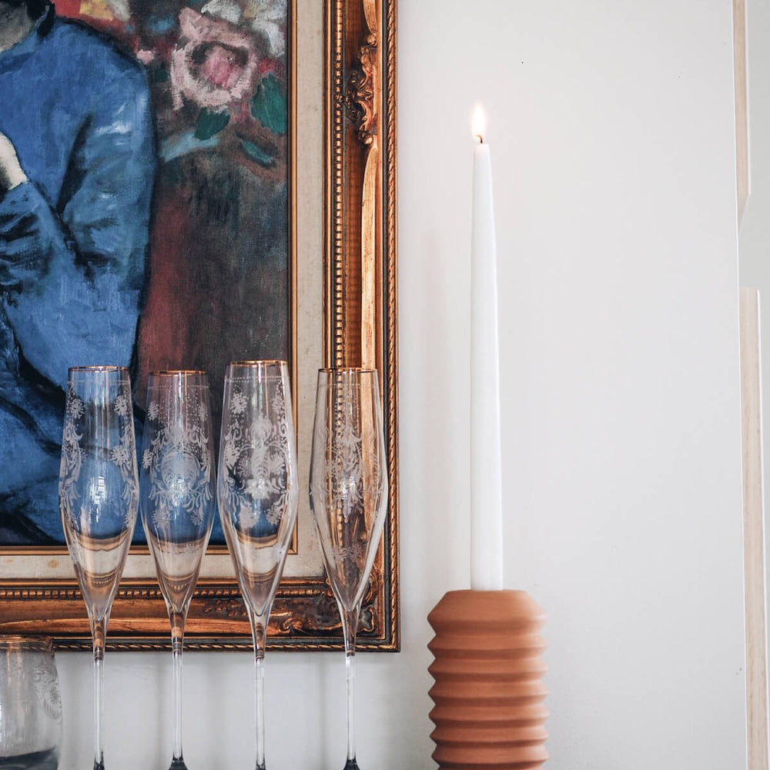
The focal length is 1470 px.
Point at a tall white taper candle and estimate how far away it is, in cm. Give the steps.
Pixel: (486, 385)
Endpoints: (478, 108), (486, 589)
Size in pixels = sqrt((486 - 478)**2 + (589 - 108)**2) = 481 px
Real size ~ 29.9 cm
Depth = focal length * real size / size in pixels = 1470 * 29.9 / 481 = 91.4 cm
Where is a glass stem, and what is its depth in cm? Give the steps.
Pixel: (349, 672)
Endpoints: (349, 610), (351, 761)
Size in pixels = sqrt((351 - 349)**2 + (761 - 610)**2) = 151 px
Real size ~ 9.3 cm
Depth = focal length * real size / size in pixels = 1470 * 9.3 / 151 = 90.5 cm
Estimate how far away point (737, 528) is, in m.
0.986
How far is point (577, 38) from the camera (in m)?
1.021
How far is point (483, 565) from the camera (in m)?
0.912
